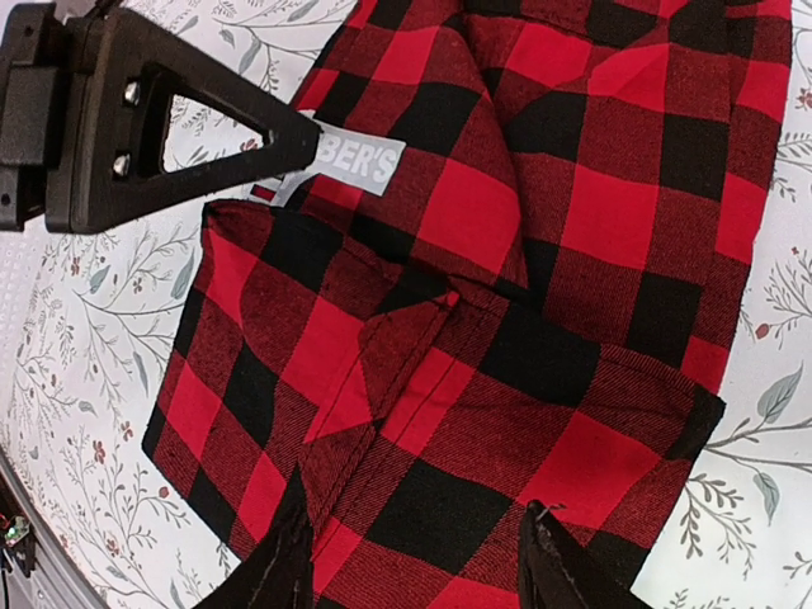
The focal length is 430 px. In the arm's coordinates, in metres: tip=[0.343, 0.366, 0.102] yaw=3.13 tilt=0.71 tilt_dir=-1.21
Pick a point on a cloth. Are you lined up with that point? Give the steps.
Cloth: at (426, 405)
Spot straight below the gripper: (461, 478)
Gap right in the image ≈ -0.012 m
Gap up in the image ≈ 0.028 m
Image right, in the arm's axes = (cos(yaw), sin(yaw)) = (cos(3.13), sin(3.13)) = (-1.000, 0.012)
Image up, in the arm's axes = (-sin(yaw), cos(yaw)) = (-0.012, -1.000)
Move = gap right · image right + gap up · image up = -0.012 · (-1.000, 0.012) + 0.028 · (-0.012, -1.000) = (0.012, -0.028) m
Target = tip + move = (0.343, 0.366) + (0.012, -0.028) = (0.355, 0.338) m
Distance to move = √(0.012² + (-0.028)²) = 0.030 m
Lined up (within 0.02 m)? 0.030 ≥ 0.02, so no
